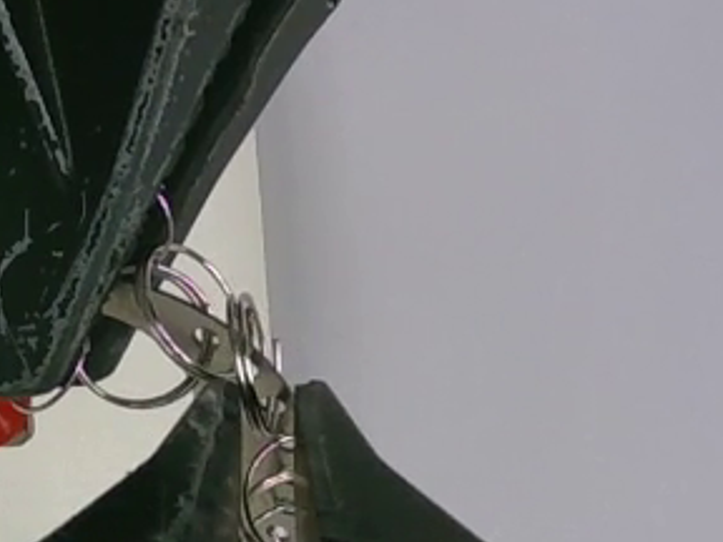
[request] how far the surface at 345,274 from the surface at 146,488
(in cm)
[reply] Around 71.6cm.
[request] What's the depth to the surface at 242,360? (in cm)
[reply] About 15.1cm.
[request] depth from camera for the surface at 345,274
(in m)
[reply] The camera is 0.813m from the surface at 345,274.
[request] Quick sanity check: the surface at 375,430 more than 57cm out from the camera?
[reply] Yes.
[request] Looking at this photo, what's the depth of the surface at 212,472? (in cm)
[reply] It's 10.2cm away.
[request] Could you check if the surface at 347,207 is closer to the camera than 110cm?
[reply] Yes.
